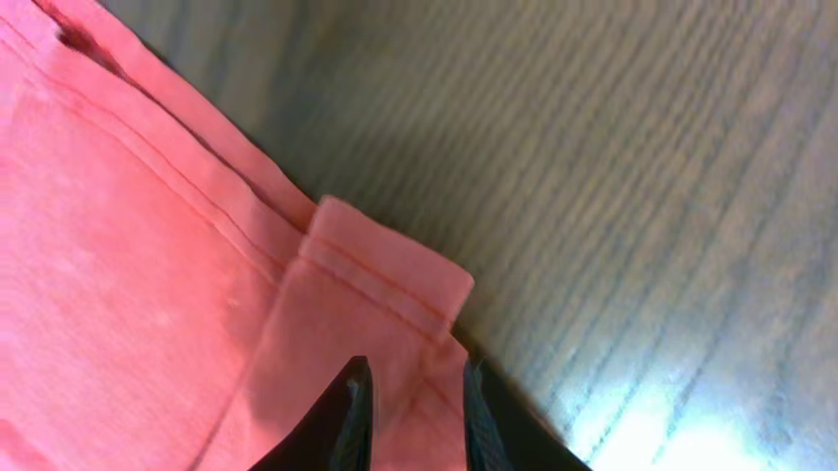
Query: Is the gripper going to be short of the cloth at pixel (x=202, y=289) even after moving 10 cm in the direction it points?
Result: No
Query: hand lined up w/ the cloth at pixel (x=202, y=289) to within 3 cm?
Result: No
